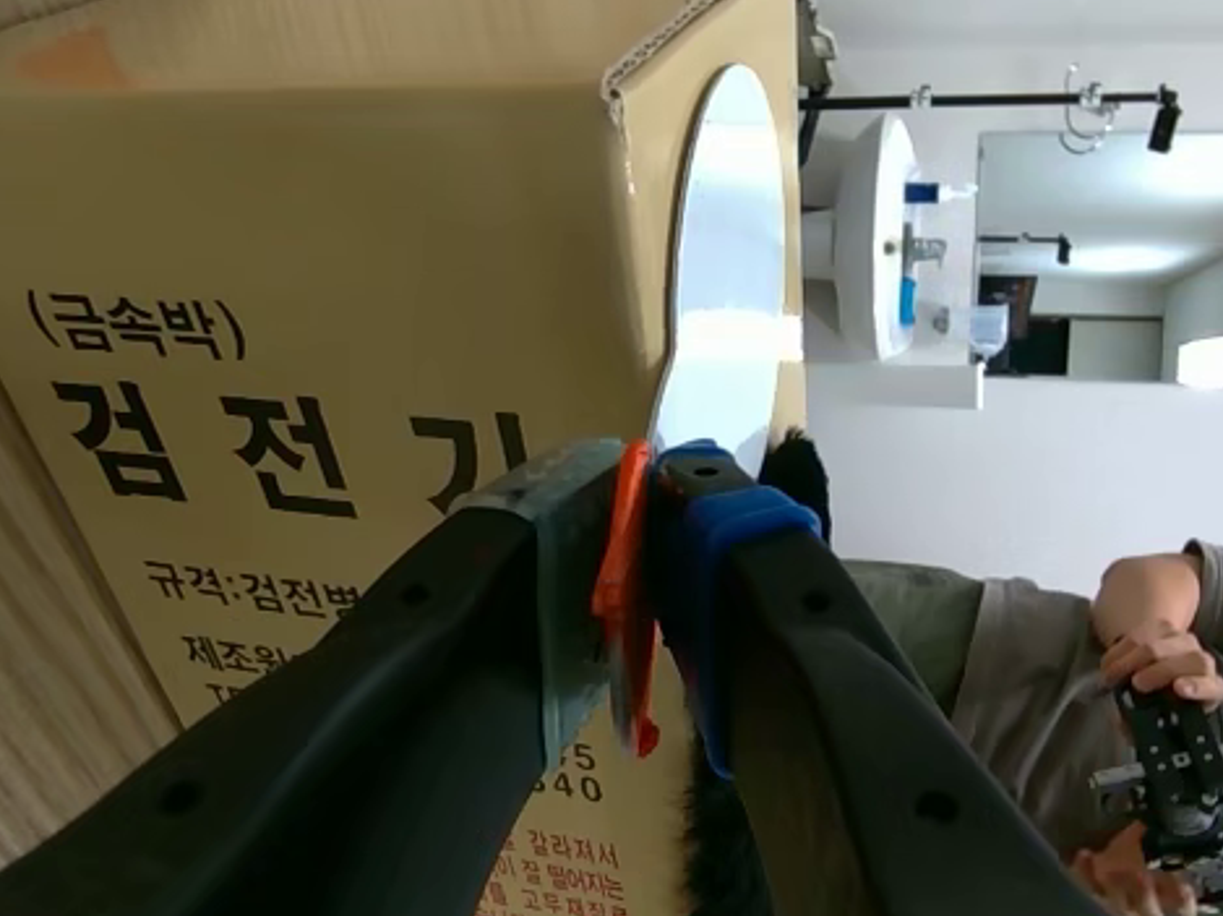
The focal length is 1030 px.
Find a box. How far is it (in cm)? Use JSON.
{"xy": [298, 225], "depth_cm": 11.8}
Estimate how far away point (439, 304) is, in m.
0.119
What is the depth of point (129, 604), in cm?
16.9
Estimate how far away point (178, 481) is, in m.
0.148
